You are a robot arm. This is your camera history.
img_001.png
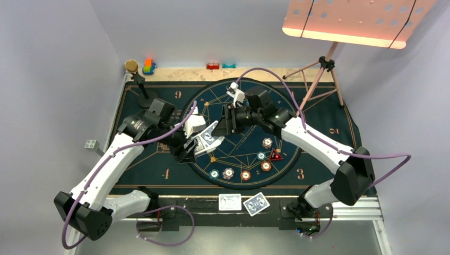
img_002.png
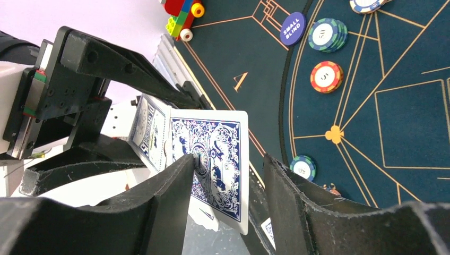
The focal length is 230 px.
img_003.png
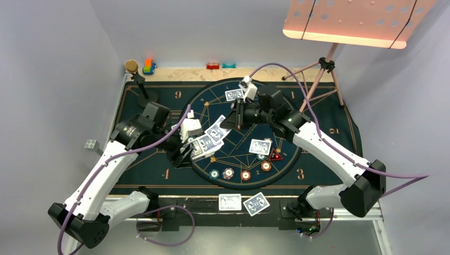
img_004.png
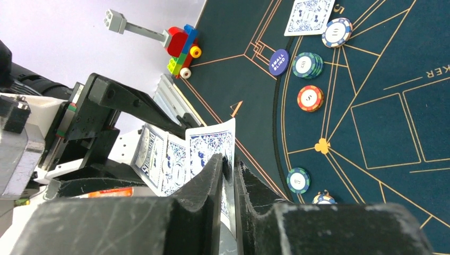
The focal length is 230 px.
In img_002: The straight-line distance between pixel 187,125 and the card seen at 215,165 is four centimetres.
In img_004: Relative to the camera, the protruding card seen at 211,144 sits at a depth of sixteen centimetres.
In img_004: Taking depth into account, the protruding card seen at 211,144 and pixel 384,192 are twenty-six centimetres apart.
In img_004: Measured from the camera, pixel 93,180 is twenty-two centimetres away.
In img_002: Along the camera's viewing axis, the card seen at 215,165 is fourteen centimetres out.
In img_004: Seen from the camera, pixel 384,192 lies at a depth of thirty centimetres.
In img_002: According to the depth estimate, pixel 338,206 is seven centimetres from the camera.
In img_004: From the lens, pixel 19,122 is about fourteen centimetres away.
